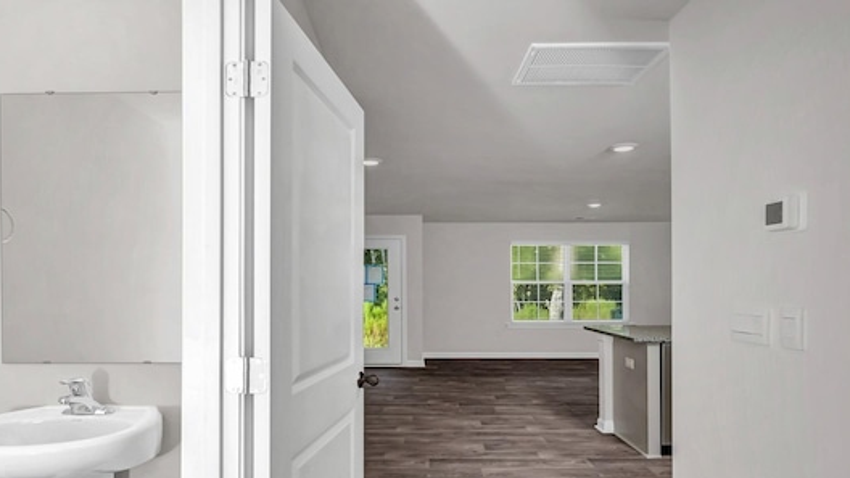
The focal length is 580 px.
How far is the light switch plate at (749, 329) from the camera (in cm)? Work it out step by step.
Opposite edges: (729, 326), (769, 326)
Real size ≈ 12.1 cm
Size in the image = 769 - 729 = 40 px
Depth = focal length · real size / size in the image = 580 · 12.1 / 40 = 175.4 cm
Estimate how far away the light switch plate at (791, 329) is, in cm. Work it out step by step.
Opposite edges: (791, 307), (791, 349)
Real size ≈ 11.3 cm
Size in the image = 349 - 307 = 42 px
Depth = focal length · real size / size in the image = 580 · 11.3 / 42 = 156.0 cm
